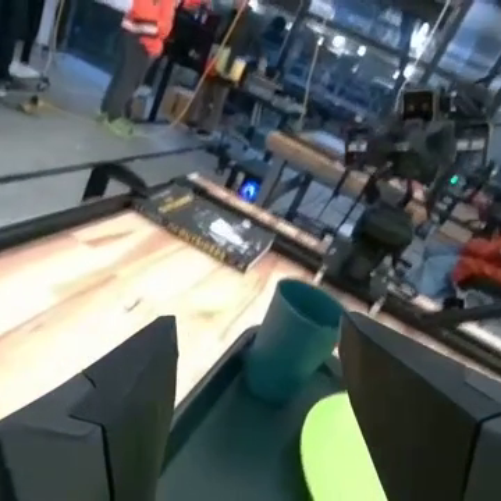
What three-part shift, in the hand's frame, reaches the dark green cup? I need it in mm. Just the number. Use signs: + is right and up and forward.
[60, -147, 252]
